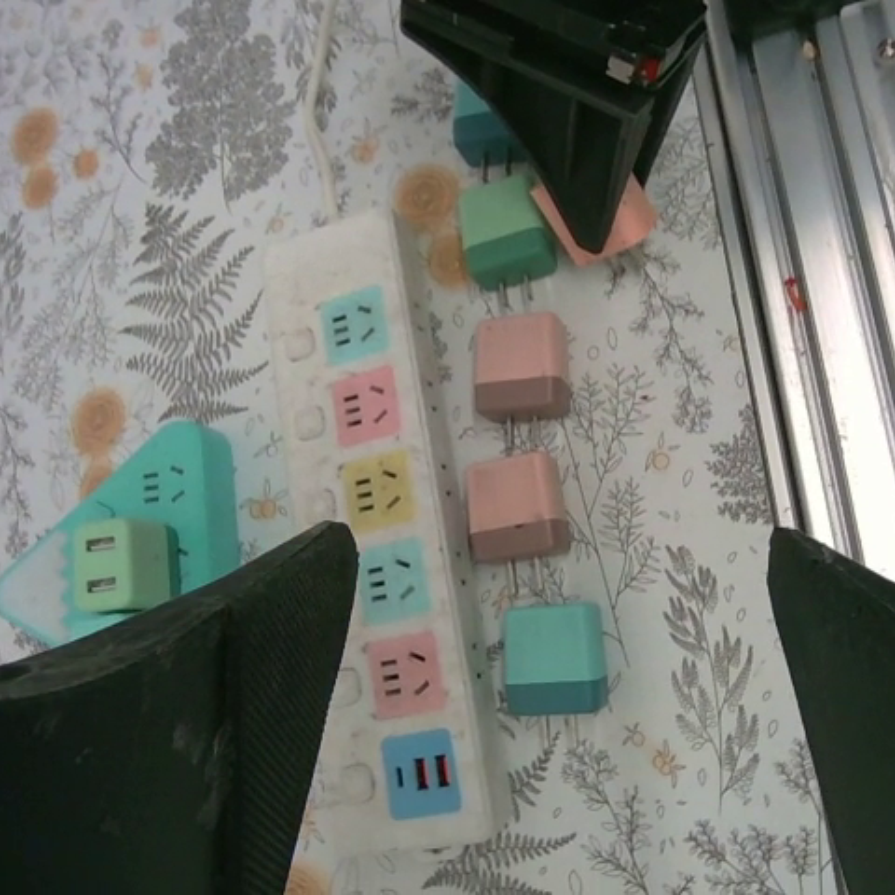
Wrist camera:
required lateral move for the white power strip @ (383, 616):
left
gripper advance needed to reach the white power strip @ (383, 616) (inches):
2.8
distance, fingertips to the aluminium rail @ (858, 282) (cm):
24.3
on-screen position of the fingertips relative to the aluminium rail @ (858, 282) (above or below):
below
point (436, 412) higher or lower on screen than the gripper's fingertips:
higher
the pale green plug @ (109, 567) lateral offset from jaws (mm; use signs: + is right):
-196
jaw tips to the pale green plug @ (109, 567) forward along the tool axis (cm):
8.0
